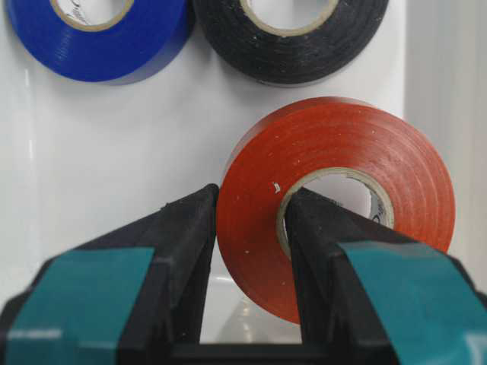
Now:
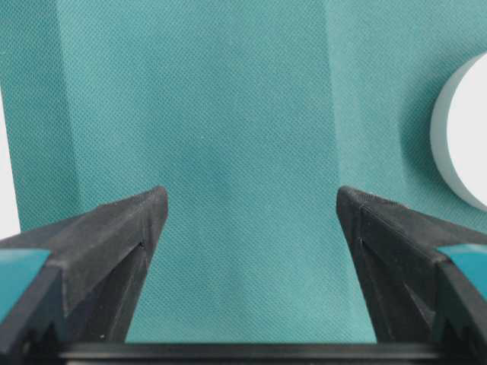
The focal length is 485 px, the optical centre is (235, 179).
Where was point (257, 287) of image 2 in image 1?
out of view
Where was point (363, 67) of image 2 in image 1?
out of view
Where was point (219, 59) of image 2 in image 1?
out of view
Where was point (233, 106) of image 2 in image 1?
out of view
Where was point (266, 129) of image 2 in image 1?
out of view
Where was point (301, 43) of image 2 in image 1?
out of view
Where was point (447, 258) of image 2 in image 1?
on the gripper
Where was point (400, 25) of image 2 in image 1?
out of view
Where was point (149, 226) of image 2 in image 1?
on the gripper
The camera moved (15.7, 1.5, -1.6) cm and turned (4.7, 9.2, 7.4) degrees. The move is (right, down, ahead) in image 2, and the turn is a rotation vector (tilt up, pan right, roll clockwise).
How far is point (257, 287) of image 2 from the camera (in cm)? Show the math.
Match in image 1: out of view, so can't triangulate
Depth ≈ 21.6 cm
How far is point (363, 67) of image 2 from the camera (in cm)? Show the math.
Match in image 1: out of view, so can't triangulate
Depth ≈ 21.2 cm
